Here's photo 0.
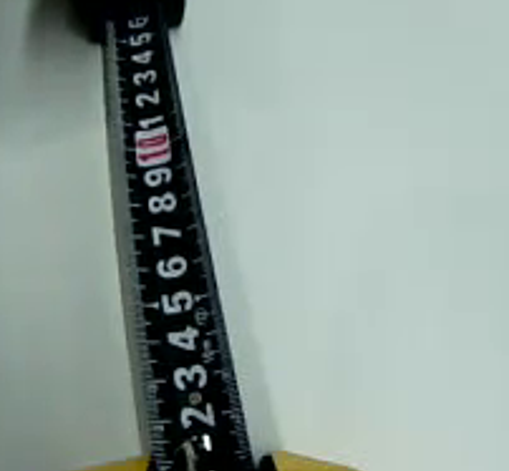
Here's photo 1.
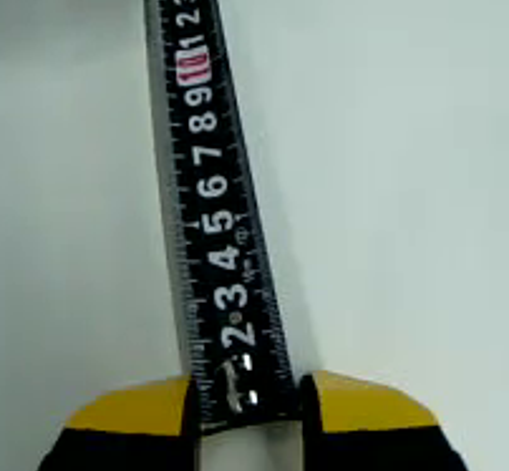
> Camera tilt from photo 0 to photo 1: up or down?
Down
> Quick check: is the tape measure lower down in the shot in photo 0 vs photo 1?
Yes
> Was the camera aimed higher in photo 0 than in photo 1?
Yes
